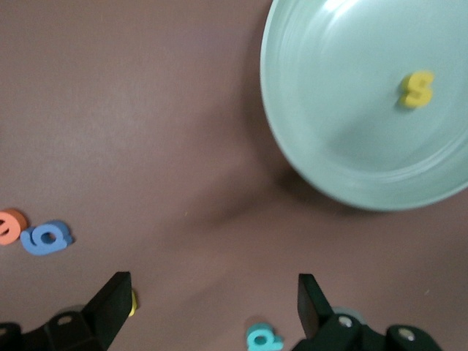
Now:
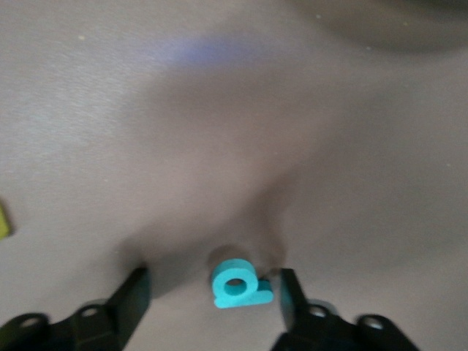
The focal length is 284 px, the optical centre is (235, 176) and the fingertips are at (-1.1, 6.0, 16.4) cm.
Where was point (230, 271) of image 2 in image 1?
[257, 331]
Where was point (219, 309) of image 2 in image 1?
out of view
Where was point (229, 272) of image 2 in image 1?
[257, 332]
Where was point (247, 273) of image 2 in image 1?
[267, 332]
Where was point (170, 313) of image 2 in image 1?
out of view
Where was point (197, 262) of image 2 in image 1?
[238, 325]
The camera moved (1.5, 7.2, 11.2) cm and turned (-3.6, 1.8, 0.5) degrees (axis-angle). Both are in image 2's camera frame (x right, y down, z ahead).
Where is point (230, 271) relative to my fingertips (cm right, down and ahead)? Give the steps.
Same point in image 1: (257, 331)
Lens distortion: small
Without the rotation = (257, 331) rotated by (3.6, -1.8, -0.5) degrees = (249, 308)
Disparity in y = 308 - 271 = 37 px
Pixels from centre = 308 - 176 = 132 px
Depth = (focal length * move down - pixels from centre * move ahead) / disparity = (284 * 7.2 - 132 * 11.2) / 37 = (2044.8 - 1478.4) / 37 = 566.4 / 37 = 15.3 cm
Right of the camera = (x - centre x) * depth / focal length = (230 - 235) * 15.3 / 284 = -0.3 cm
Down from the camera = (y - centre y) * depth / focal length = (271 - 176) * 15.3 / 284 = 5.1 cm
Offset = (right, down, depth) - fingertips = (-0.3, 5.1, 15.3) - (-1.1, 6.0, 16.4) = (0.8, -0.9, -1.1) cm
Between the fingers? maybe
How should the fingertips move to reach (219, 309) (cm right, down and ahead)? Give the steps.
Same point in image 1: out of view, so can't triangulate
Depth by eye ≈ 15.8 cm
Right of the camera = (x - centre x) * depth / focal length = (219 - 235) * 15.8 / 284 = -0.9 cm
Down from the camera = (y - centre y) * depth / focal length = (309 - 176) * 15.8 / 284 = 7.4 cm
Offset = (right, down, depth) - fingertips = (-0.9, 7.4, 15.8) - (-1.1, 6.0, 16.4) = (0.2, 1.4, -0.6) cm
Between the fingers? maybe
